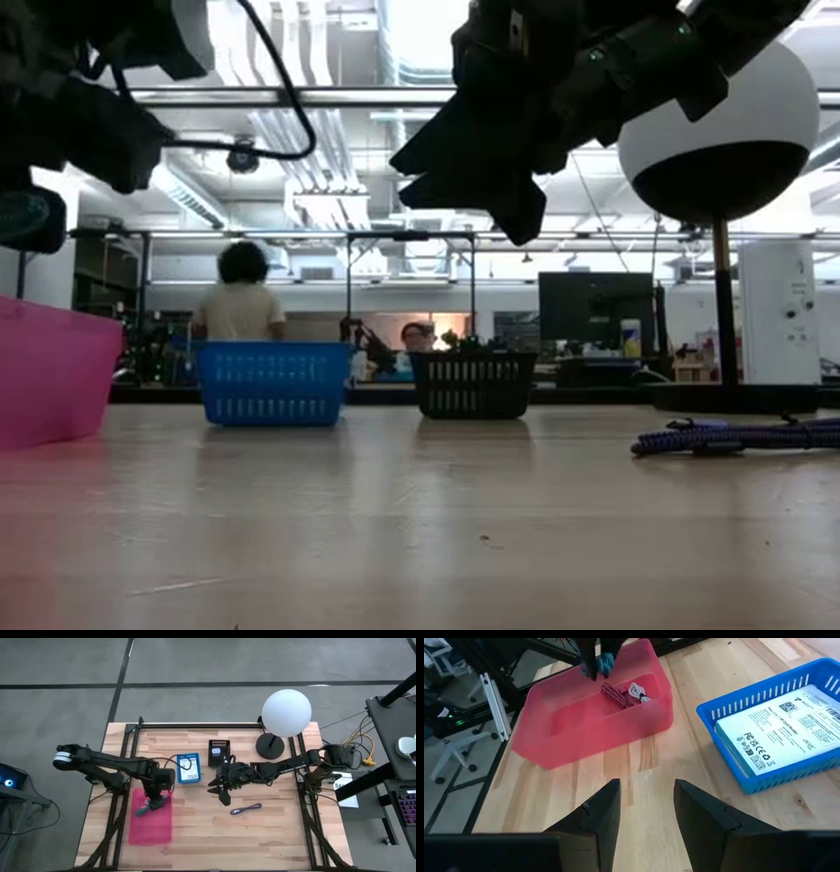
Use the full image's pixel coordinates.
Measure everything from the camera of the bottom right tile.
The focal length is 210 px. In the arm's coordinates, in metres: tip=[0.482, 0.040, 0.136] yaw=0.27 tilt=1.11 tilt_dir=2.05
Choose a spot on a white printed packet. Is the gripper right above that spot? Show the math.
White printed packet: pixel (785, 722)
Spot straight below the gripper: (695, 859)
Error right in the picture ~ 0.122 m
Error up in the picture ~ 0.115 m
Picture right, in the arm's axes = (cos(yaw), sin(yaw)) = (cos(0.27), sin(0.27)) = (0.964, 0.267)
Picture up, in the arm's axes = (-sin(yaw), cos(yaw)) = (-0.267, 0.964)
Move = error right * picture right + error up * picture up = 0.122 * (0.964, 0.267) + 0.115 * (-0.267, 0.964) = (0.087, 0.143) m
New position = tip + move = (0.482, 0.040) + (0.087, 0.143) = (0.569, 0.183) m
Distance to move = sqrt(0.087**2 + 0.143**2) = 0.167 m
Lined up (within 0.02 m)? 0.167 >= 0.02, so no
